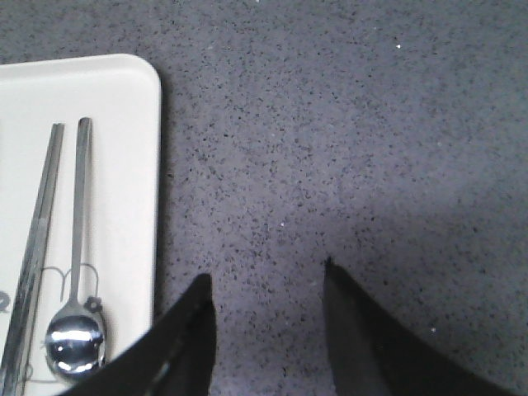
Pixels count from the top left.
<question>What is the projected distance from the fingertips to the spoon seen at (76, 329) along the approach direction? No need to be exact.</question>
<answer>4 in</answer>
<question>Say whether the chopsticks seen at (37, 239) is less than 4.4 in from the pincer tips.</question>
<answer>Nope</answer>
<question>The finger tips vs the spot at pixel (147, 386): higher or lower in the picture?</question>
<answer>Higher</answer>
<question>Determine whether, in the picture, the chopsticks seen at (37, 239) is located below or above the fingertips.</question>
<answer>Above</answer>
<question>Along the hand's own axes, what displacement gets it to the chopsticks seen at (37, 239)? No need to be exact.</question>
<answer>Left: 6 in, then down: 2 in, then forward: 6 in</answer>
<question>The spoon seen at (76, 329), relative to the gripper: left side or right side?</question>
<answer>Left</answer>
